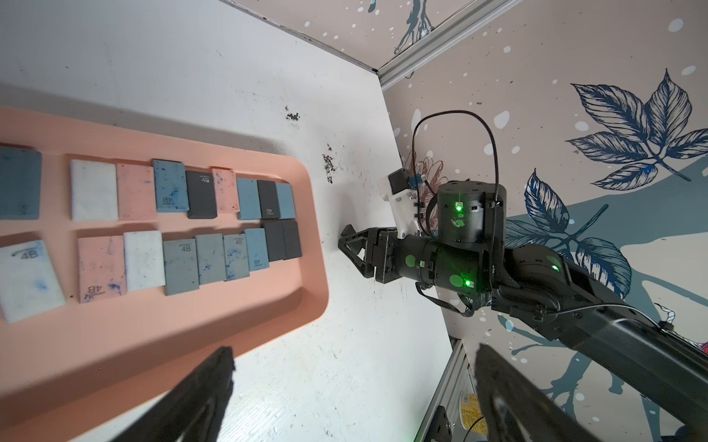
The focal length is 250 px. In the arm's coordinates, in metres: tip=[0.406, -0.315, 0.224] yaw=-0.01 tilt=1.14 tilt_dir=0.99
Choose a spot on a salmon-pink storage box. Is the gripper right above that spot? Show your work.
Salmon-pink storage box: at (92, 358)
Where the gripper would land: (173, 342)
Gap right in the picture: about -0.049 m
Gap up in the picture: about -0.008 m
Picture right, in the arm's axes = (cos(yaw), sin(yaw)) = (cos(-0.01), sin(-0.01)) = (1.000, -0.010)
Picture up, in the arm's axes = (-sin(yaw), cos(yaw)) = (0.010, 1.000)
Move = gap right * picture right + gap up * picture up = -0.049 * (1.000, -0.010) + (-0.008) * (0.010, 1.000) = (-0.049, -0.008) m
Target = tip + move = (0.406, -0.315) + (-0.049, -0.008) = (0.357, -0.323) m
Length of the move = sqrt((-0.049)^2 + (-0.008)^2) = 0.050 m
Lined up (within 0.02 m)? 0.050 >= 0.02, so no
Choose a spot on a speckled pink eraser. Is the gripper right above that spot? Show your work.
Speckled pink eraser: at (101, 261)
Where the gripper would land: (173, 342)
Gap right in the picture: about -0.063 m
Gap up in the picture: about 0.053 m
Picture right, in the arm's axes = (cos(yaw), sin(yaw)) = (cos(-0.01), sin(-0.01)) = (1.000, -0.010)
Picture up, in the arm's axes = (-sin(yaw), cos(yaw)) = (0.010, 1.000)
Move = gap right * picture right + gap up * picture up = -0.063 * (1.000, -0.010) + 0.053 * (0.010, 1.000) = (-0.062, 0.054) m
Target = tip + move = (0.406, -0.315) + (-0.062, 0.054) = (0.344, -0.261) m
Length of the move = sqrt((-0.062)^2 + 0.054^2) = 0.082 m
Lined up (within 0.02 m)? 0.082 >= 0.02, so no
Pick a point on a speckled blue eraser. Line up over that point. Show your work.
Speckled blue eraser: at (170, 177)
Where the gripper would land: (173, 342)
Gap right in the picture: about -0.038 m
Gap up in the picture: about 0.132 m
Picture right, in the arm's axes = (cos(yaw), sin(yaw)) = (cos(-0.01), sin(-0.01)) = (1.000, -0.010)
Picture up, in the arm's axes = (-sin(yaw), cos(yaw)) = (0.010, 1.000)
Move = gap right * picture right + gap up * picture up = -0.038 * (1.000, -0.010) + 0.132 * (0.010, 1.000) = (-0.037, 0.132) m
Target = tip + move = (0.406, -0.315) + (-0.037, 0.132) = (0.369, -0.183) m
Length of the move = sqrt((-0.037)^2 + 0.132^2) = 0.137 m
Already lined up (within 0.02 m)? 0.137 >= 0.02, so no
